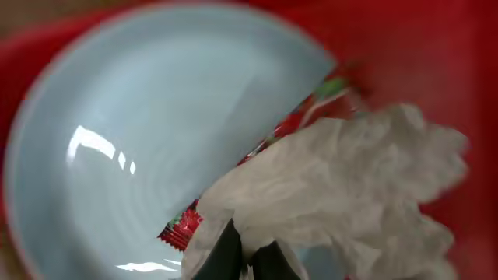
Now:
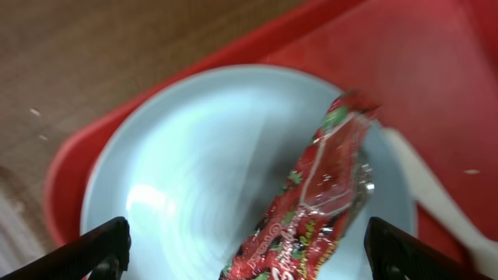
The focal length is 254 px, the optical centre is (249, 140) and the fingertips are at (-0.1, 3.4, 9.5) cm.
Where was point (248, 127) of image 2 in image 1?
[230, 85]
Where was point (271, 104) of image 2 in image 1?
[261, 65]
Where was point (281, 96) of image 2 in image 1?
[275, 58]
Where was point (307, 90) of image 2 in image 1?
[303, 58]
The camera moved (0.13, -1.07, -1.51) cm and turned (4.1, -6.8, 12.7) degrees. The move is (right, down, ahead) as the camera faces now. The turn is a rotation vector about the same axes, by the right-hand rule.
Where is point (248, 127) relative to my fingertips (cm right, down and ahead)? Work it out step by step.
In image 1: (230, 85)
Lens distortion: small
With the camera's turn undone = (230, 85) rotated by (-4.1, 6.8, -12.7) degrees = (251, 106)
Parallax in y = 106 - 127 = -21 px
Pixels from centre = 106 - 140 = -34 px
Depth = (focal length · move down - pixels from centre · move ahead) / parallax = (254 · (-1.07) - (-34) · (-1.51)) / (-21) = (-271.78 - 51.34) / (-21) = -323.12 / (-21) = 15.4 cm
Right of the camera = (x - centre x) · depth / focal length = (248 - 249) · 15.4 / 254 = -0.1 cm
Down from the camera = (y - centre y) · depth / focal length = (127 - 140) · 15.4 / 254 = -0.8 cm
Offset = (right, down, depth) - fingertips = (-0.1, -0.8, 15.4) - (-0.1, 3.4, 9.5) = (0.0, -4.2, 5.9) cm
Between the fingers? no
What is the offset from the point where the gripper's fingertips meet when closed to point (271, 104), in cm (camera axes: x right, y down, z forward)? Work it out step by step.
In image 1: (261, 65)
Lens distortion: small
With the camera's turn undone = (261, 65) rotated by (-4.1, 6.8, -12.7) degrees = (276, 80)
Parallax in y = 80 - 104 = -24 px
Pixels from centre = 80 - 140 = -60 px
Depth = (focal length · move down - pixels from centre · move ahead) / parallax = (254 · (-1.07) - (-60) · (-1.51)) / (-24) = (-271.78 - 90.6) / (-24) = -362.38 / (-24) = 15.1 cm
Right of the camera = (x - centre x) · depth / focal length = (271 - 249) · 15.1 / 254 = 1.3 cm
Down from the camera = (y - centre y) · depth / focal length = (104 - 140) · 15.1 / 254 = -2.1 cm
Offset = (right, down, depth) - fingertips = (1.3, -2.1, 15.1) - (-0.1, 3.4, 9.5) = (1.4, -5.5, 5.6) cm
Between the fingers? no
